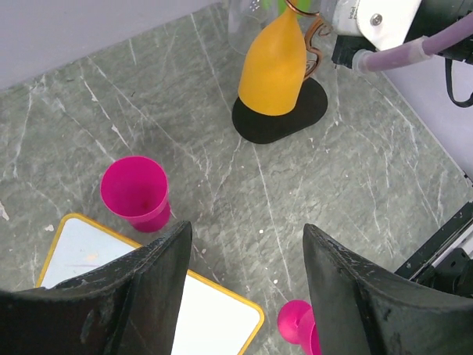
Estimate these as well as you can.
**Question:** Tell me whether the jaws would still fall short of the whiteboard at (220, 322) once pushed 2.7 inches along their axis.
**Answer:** No

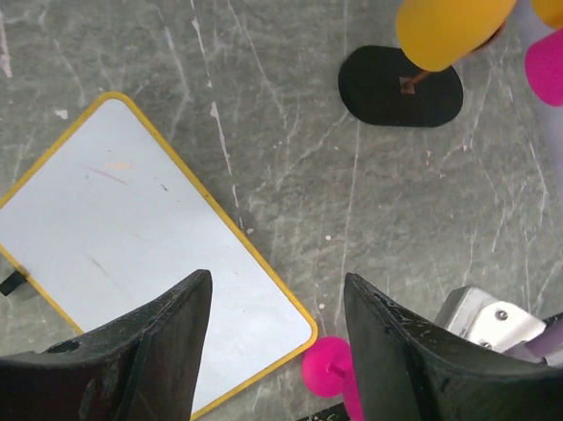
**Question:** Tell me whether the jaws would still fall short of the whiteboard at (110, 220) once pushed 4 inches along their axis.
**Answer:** Yes

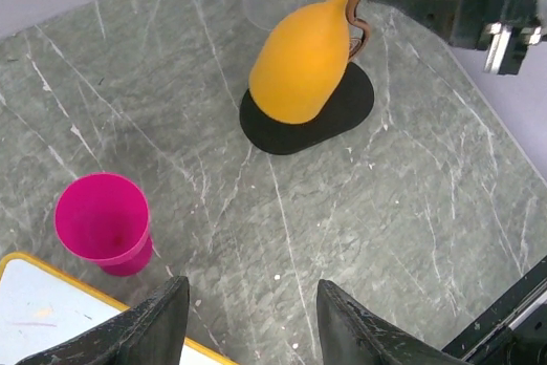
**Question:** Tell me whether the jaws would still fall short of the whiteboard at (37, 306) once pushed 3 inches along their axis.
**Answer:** Yes

